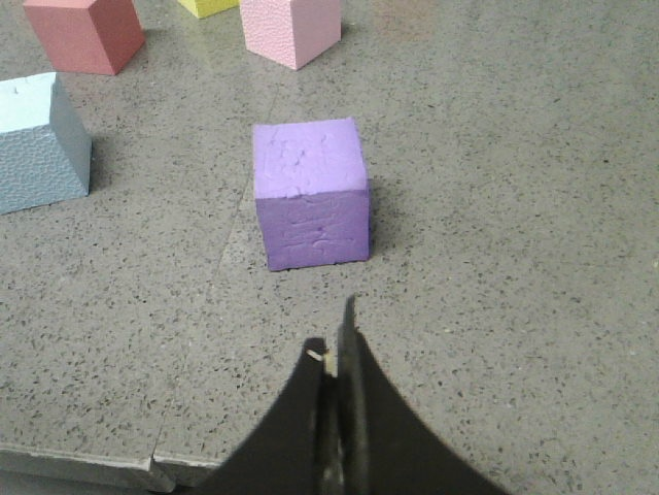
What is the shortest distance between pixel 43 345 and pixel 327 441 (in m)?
0.242

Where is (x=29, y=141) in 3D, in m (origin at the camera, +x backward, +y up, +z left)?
(-0.306, 0.056, 0.178)

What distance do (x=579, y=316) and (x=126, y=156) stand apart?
1.024ft

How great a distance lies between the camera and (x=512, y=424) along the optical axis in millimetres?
231

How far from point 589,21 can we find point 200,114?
1.167 ft

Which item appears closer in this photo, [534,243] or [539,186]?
[534,243]

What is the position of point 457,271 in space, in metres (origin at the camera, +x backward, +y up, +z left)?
(-0.287, -0.020, -0.074)

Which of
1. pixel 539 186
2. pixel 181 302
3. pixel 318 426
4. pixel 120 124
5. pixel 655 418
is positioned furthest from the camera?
pixel 120 124

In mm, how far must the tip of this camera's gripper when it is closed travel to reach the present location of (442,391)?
142

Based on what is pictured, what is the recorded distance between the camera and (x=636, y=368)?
24.5 centimetres

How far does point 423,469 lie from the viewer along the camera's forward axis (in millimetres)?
65

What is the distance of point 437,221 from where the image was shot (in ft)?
1.027

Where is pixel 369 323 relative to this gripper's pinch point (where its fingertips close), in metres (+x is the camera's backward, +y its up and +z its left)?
(-0.152, -0.014, -0.020)

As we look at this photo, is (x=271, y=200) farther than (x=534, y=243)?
No

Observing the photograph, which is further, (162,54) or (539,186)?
(162,54)

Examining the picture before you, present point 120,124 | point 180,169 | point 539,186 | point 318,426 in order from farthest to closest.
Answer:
point 120,124
point 180,169
point 539,186
point 318,426

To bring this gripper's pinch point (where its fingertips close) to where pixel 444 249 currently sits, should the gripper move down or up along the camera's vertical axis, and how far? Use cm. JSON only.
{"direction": "up", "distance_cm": 2.4}

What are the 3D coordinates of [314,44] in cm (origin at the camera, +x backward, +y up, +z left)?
(-43.5, 16.3, 1.0)

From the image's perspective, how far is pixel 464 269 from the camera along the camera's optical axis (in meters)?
0.288

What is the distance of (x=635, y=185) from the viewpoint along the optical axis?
0.324 meters

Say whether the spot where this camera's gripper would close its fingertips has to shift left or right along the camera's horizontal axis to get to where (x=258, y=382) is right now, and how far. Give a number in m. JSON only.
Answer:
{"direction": "left", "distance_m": 0.036}

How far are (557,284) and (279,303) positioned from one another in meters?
0.152

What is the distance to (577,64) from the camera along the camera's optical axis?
416mm

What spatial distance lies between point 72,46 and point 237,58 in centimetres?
13.6

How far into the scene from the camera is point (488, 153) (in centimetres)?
35.1

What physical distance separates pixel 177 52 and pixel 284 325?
0.310m

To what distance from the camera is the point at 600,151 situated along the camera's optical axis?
1.137ft
